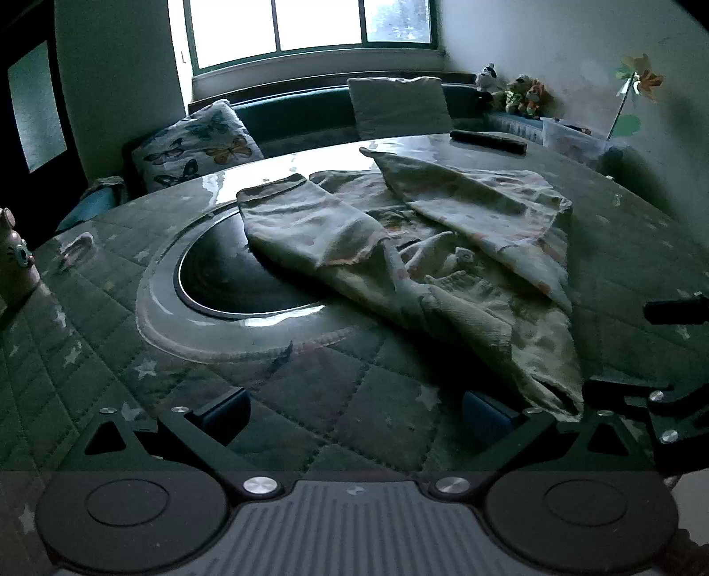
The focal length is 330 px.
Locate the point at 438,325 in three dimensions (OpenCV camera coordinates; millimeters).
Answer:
(43, 8, 176)

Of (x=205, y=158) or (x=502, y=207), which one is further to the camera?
(x=205, y=158)

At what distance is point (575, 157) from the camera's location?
1204 mm

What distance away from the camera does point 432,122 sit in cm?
169.8

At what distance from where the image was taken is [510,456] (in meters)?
0.069

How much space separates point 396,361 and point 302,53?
2.670 meters

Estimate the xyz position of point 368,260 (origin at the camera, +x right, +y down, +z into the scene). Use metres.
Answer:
(0.007, -0.038, 0.246)

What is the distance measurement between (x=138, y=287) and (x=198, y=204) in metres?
0.197

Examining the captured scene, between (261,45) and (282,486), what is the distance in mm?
2892

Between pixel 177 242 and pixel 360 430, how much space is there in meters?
0.328

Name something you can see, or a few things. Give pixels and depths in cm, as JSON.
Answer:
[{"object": "round table", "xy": [111, 310], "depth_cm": 26.2}, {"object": "dark circular inset", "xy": [231, 275], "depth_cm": 29.0}]

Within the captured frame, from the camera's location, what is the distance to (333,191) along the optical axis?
41.6cm

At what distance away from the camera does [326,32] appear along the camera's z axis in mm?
1943

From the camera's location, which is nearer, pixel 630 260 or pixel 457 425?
pixel 457 425

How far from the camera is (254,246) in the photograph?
31.8 centimetres

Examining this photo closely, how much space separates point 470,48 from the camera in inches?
71.92

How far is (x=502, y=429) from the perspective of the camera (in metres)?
0.102

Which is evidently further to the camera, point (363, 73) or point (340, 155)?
point (363, 73)
